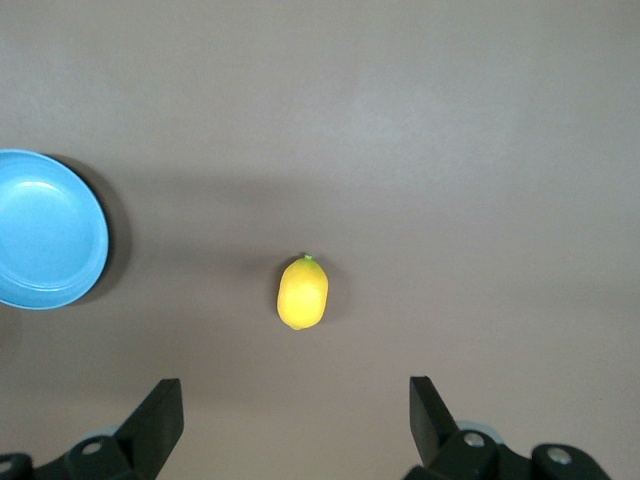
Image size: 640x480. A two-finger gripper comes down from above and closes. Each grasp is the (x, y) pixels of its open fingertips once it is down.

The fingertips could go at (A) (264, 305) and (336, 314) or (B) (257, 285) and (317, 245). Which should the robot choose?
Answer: A

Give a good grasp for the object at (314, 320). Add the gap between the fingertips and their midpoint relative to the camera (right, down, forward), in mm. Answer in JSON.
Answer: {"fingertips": [[271, 287], [334, 298]], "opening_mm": 78, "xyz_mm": [-24, 63, 473]}

